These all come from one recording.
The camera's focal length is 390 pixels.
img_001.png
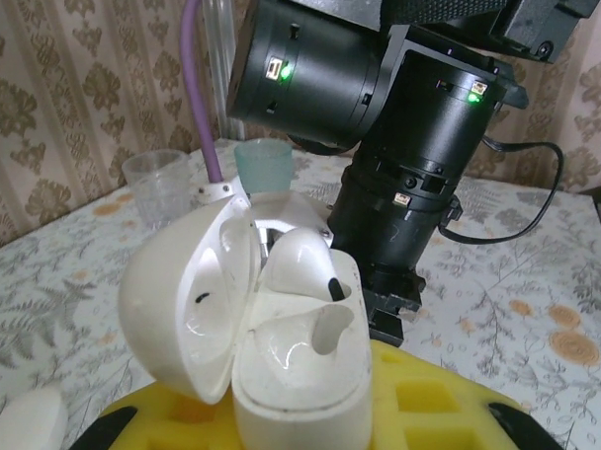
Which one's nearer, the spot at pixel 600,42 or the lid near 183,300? The lid near 183,300
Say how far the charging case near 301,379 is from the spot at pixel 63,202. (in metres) 0.65 m
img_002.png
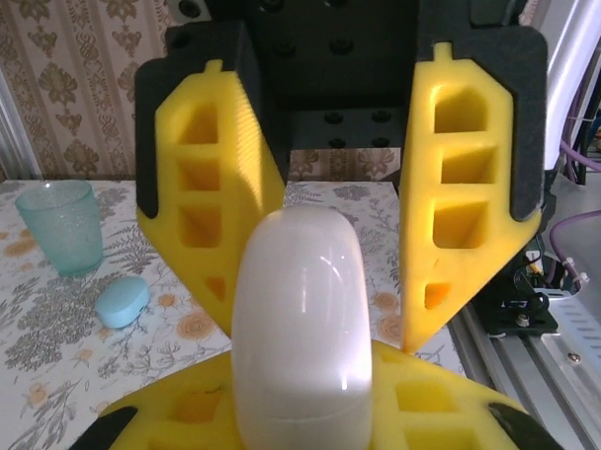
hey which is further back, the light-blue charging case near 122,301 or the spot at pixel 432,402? The light-blue charging case near 122,301
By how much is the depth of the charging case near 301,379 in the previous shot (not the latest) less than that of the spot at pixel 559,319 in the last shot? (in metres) 0.34 m
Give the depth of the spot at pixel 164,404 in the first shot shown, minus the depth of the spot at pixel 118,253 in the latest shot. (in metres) -0.44 m
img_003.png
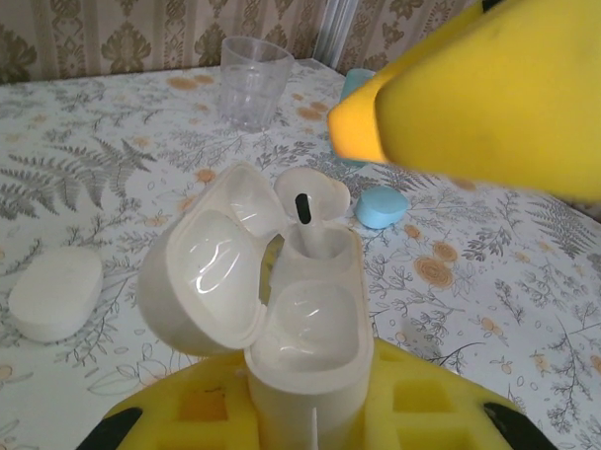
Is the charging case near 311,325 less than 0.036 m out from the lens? No
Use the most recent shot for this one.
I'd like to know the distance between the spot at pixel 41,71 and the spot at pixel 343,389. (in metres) 0.53 m
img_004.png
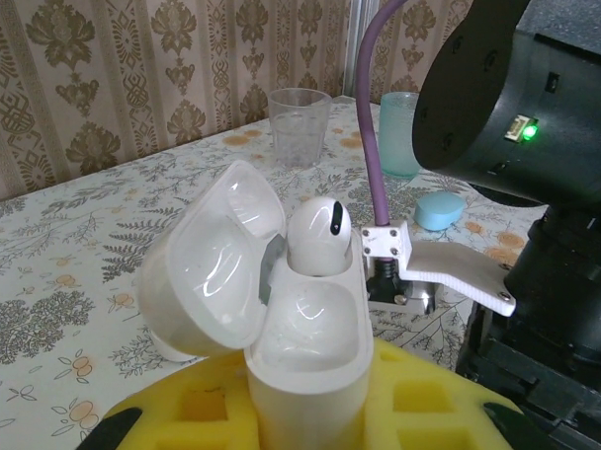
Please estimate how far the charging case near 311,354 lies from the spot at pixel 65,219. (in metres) 0.42 m
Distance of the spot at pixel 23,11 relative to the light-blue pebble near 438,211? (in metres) 0.47 m
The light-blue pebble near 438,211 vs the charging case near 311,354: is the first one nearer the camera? No
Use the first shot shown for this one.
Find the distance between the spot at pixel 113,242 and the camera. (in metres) 0.51 m
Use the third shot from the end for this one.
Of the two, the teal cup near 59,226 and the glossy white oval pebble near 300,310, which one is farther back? The teal cup
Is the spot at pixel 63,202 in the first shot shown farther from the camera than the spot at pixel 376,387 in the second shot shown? Yes
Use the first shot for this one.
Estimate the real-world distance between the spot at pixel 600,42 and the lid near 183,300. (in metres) 0.71 m
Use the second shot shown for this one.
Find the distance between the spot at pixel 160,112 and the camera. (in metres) 0.09 m
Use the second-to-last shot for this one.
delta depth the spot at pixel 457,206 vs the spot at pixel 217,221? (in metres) 0.41 m
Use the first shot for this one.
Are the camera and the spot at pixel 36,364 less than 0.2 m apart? No
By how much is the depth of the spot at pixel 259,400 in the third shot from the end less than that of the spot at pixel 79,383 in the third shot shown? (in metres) 0.16 m
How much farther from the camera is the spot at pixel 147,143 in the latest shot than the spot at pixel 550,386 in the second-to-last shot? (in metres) 0.25 m
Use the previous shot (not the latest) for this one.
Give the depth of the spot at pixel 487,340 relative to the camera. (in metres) 0.32 m
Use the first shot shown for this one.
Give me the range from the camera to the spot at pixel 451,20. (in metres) 0.16 m
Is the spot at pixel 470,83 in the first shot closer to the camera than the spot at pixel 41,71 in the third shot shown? Yes
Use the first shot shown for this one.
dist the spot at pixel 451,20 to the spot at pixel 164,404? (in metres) 0.17 m
